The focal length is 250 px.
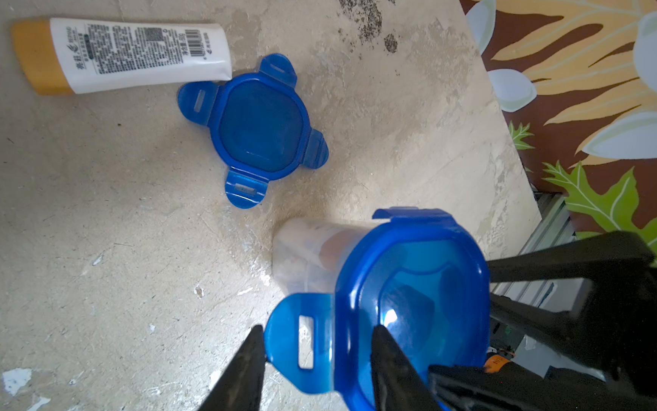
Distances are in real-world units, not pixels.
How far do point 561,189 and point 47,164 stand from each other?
2.079 feet

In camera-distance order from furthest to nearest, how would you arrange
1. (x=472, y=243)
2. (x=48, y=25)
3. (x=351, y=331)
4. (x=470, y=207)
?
(x=470, y=207), (x=48, y=25), (x=472, y=243), (x=351, y=331)

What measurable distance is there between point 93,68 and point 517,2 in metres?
0.473

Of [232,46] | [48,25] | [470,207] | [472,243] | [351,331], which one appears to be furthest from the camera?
[470,207]

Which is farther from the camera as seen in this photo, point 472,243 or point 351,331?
point 472,243

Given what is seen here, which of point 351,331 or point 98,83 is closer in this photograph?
point 351,331

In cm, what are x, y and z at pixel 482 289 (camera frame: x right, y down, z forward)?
(7.1, 3.6, 12.2)

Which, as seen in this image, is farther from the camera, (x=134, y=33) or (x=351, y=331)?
(x=134, y=33)

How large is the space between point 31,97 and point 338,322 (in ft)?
0.759

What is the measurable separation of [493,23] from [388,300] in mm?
447

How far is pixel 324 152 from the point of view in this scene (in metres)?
0.246

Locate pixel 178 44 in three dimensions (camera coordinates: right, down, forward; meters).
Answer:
(-0.104, -0.104, 0.169)

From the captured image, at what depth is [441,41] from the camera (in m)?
0.316

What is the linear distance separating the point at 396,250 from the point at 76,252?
209mm

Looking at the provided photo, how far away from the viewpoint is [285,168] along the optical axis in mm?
223

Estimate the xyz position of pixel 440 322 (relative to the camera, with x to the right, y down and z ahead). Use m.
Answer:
(0.050, 0.048, 0.118)

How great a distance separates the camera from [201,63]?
0.581 ft

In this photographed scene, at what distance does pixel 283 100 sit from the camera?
222mm

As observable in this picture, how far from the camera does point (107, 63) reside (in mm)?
154

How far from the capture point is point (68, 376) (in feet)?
0.553

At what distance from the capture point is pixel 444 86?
0.319 metres

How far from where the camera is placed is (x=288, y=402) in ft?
0.781

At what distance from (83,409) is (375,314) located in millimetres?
219
